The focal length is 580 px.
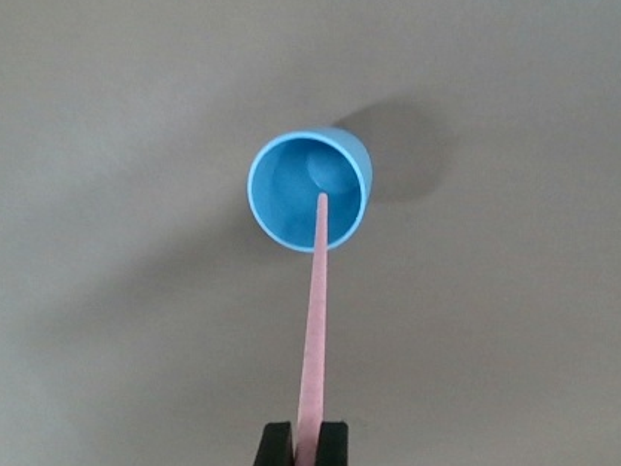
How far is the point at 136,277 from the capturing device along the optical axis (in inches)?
21.24

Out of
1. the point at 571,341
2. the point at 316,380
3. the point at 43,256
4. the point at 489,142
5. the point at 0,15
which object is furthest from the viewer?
the point at 43,256

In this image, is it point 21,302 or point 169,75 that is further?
point 21,302

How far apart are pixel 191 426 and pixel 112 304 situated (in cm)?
14.5

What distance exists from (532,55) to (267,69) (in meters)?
0.199

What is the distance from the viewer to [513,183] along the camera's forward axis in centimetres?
43.7

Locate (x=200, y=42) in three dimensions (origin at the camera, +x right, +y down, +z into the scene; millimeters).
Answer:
(-86, -150, 462)

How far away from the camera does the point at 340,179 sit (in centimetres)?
45.9

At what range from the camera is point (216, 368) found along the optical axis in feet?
1.798

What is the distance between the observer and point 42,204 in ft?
1.771

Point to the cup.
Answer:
[310,185]

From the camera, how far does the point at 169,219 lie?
0.514 meters

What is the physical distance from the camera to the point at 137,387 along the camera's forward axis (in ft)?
1.898

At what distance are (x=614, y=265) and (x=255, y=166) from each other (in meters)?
0.287

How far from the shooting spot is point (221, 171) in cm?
48.9

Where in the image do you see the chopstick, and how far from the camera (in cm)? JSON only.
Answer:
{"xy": [311, 329], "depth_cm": 21.1}

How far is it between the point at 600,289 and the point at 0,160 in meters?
0.531

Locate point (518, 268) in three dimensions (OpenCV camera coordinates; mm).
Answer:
(169, 29, 456)

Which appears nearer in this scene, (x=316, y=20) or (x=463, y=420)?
(x=316, y=20)
